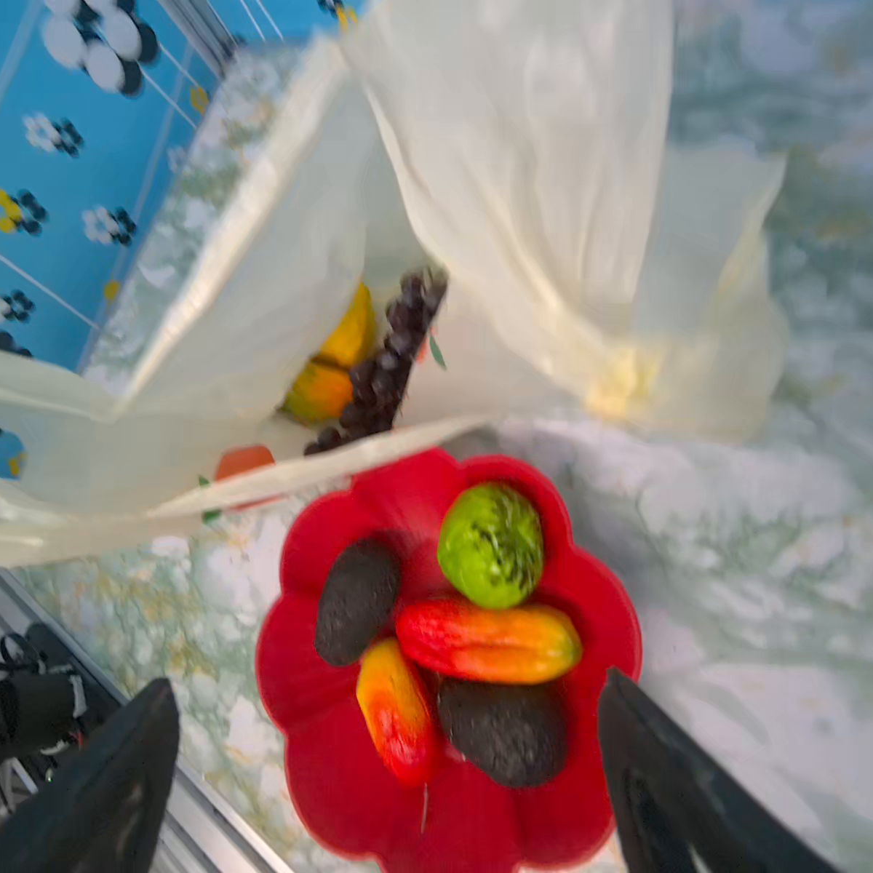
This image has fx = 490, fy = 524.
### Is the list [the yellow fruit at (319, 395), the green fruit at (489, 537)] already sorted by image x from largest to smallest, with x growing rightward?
no

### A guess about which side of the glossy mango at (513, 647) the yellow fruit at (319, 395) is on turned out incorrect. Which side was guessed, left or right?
right

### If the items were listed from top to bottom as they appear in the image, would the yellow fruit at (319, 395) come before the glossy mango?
yes

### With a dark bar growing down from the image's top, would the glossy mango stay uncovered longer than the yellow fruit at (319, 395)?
yes

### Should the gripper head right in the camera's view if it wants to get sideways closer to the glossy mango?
yes

